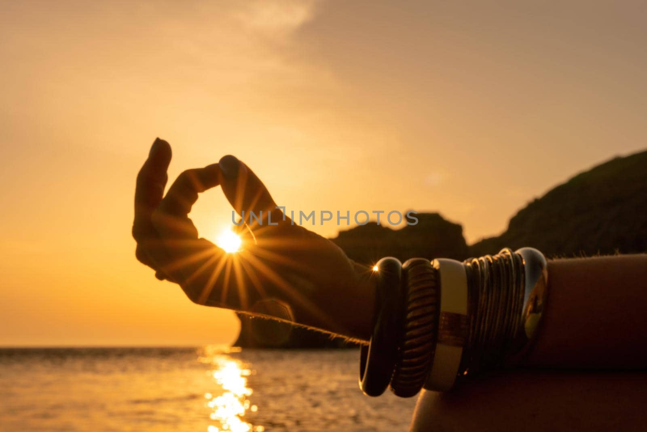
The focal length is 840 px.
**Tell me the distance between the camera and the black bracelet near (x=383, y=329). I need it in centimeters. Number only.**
46.8

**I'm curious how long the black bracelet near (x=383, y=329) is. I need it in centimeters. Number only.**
7.8

